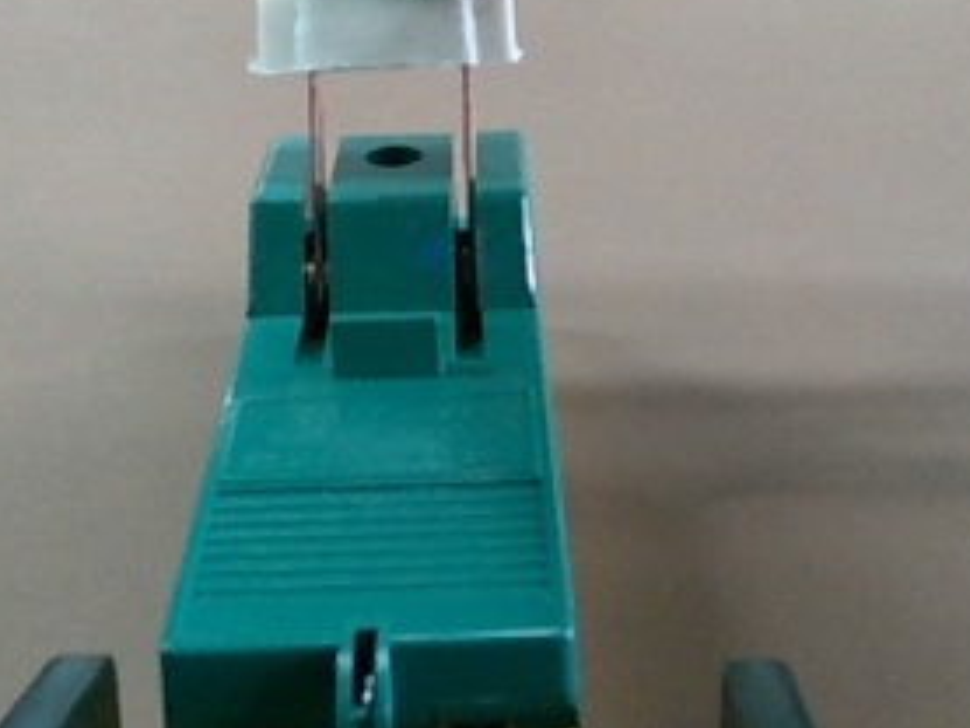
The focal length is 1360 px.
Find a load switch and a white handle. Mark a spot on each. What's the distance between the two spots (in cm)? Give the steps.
Load switch: at (372, 519), depth ~ 15.7 cm
White handle: at (386, 29), depth ~ 19.9 cm
Gap in the image plane ~ 6.4 cm
Depth gap = 19.9 - 15.7 = 4.2 cm
Straight-line distance = sqrt(gap in the image plane**2 + depth gap**2) = sqrt(6.4**2 + 4.2**2) = 7.7 cm
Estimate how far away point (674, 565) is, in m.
0.196
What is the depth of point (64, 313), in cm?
26.5
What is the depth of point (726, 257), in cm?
29.0
